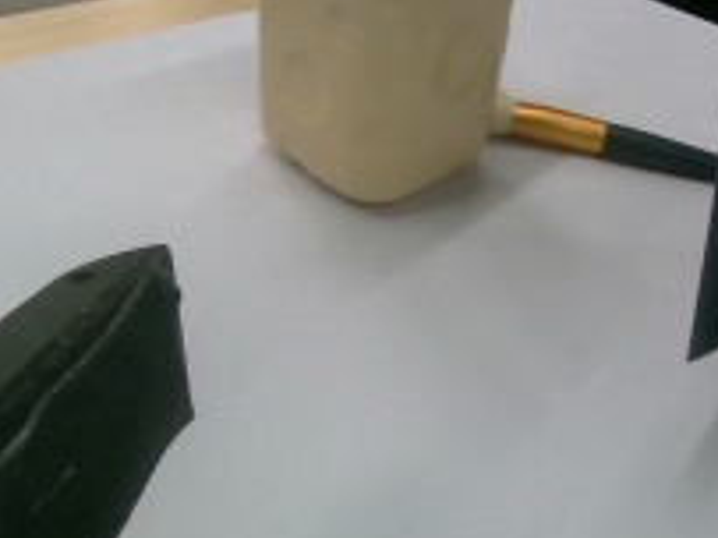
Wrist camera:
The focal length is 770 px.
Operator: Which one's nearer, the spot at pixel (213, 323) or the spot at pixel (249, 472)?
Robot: The spot at pixel (249, 472)
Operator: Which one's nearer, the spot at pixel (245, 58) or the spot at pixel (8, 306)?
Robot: The spot at pixel (8, 306)
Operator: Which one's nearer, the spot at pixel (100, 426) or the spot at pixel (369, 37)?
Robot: The spot at pixel (100, 426)
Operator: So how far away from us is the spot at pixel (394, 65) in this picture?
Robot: 27.3 centimetres
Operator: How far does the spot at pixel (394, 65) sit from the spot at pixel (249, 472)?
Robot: 14.5 centimetres
